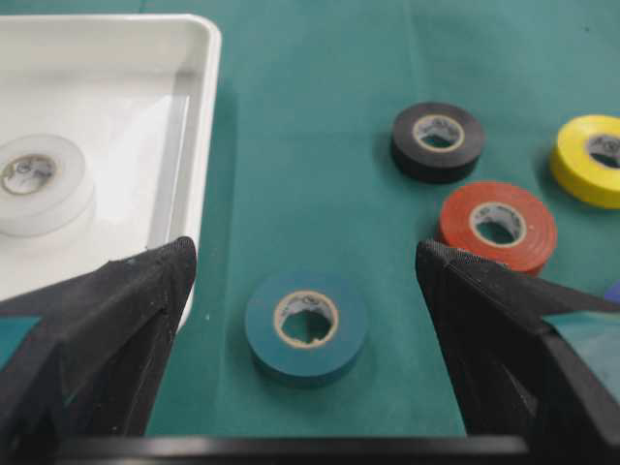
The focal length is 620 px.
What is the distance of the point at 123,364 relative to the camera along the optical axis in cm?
13.5

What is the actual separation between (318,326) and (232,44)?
284 mm

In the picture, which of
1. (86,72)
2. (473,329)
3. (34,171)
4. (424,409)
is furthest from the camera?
(86,72)

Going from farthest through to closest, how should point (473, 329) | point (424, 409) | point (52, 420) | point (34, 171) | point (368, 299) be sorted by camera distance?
point (34, 171)
point (368, 299)
point (424, 409)
point (473, 329)
point (52, 420)

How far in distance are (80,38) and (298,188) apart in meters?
0.221

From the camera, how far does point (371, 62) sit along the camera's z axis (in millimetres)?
521

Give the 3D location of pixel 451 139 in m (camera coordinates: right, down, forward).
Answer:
(0.112, -0.066, 0.459)

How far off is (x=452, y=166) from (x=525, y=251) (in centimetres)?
8.1

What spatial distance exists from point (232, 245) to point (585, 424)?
0.332 metres

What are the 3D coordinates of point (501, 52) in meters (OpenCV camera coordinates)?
(0.173, -0.151, 0.531)

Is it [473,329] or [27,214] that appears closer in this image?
[473,329]

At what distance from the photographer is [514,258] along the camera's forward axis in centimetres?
37.8

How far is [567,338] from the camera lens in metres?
0.093

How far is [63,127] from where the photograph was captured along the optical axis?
1.543 ft

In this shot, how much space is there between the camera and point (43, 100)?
488mm

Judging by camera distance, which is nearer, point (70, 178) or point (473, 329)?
point (473, 329)

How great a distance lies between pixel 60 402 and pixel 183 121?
400 millimetres

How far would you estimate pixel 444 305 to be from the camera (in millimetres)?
143

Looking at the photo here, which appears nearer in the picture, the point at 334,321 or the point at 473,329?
the point at 473,329

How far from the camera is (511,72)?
515mm

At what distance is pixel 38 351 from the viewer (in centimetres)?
9.2

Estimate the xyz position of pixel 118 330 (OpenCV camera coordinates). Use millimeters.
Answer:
(-34, 19, 116)

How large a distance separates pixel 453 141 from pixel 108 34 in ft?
0.932
